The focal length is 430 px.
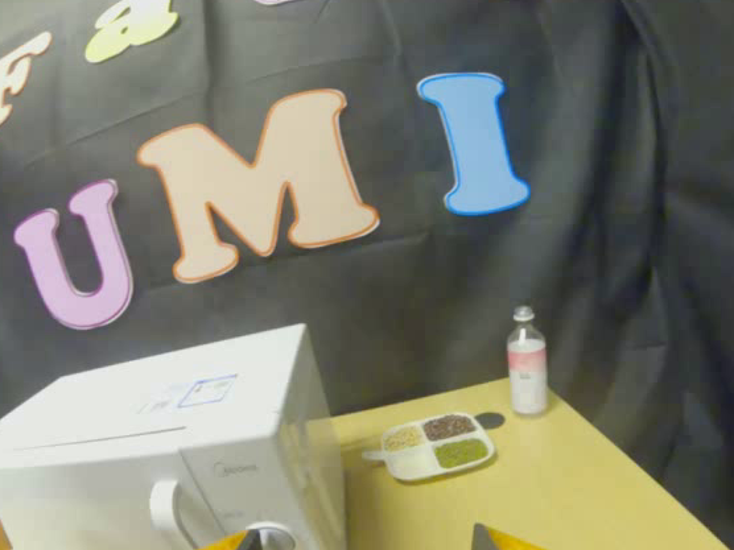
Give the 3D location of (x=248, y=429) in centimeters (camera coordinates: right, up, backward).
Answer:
(-8.2, -11.8, -26.4)

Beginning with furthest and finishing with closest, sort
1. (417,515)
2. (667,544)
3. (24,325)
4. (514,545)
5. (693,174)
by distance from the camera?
1. (24,325)
2. (693,174)
3. (417,515)
4. (667,544)
5. (514,545)

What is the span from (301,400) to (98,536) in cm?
26.3

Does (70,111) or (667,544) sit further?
(70,111)

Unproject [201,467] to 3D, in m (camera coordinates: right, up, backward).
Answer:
(-0.122, -0.152, -0.258)

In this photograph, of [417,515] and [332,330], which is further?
[332,330]

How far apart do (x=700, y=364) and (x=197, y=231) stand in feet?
3.252

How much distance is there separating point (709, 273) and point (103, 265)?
1.106 metres

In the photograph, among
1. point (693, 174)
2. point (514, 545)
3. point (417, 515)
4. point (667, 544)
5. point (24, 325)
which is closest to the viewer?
point (514, 545)

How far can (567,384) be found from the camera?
0.756m

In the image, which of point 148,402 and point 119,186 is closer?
point 148,402

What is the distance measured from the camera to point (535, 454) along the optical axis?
1.627 feet

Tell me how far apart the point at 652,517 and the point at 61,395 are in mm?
751

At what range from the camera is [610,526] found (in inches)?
12.57

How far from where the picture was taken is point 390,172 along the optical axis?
67.6cm

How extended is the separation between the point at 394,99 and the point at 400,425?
0.615 m

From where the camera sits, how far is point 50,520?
26.0 centimetres

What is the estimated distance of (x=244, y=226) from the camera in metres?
0.671

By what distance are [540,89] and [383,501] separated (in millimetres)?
812

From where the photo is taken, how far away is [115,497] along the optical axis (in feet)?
0.849

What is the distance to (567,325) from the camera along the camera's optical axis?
2.428 feet

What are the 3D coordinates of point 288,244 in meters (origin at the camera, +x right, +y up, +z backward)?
(-0.127, 0.059, -0.683)

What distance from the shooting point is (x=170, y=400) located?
13.56 inches
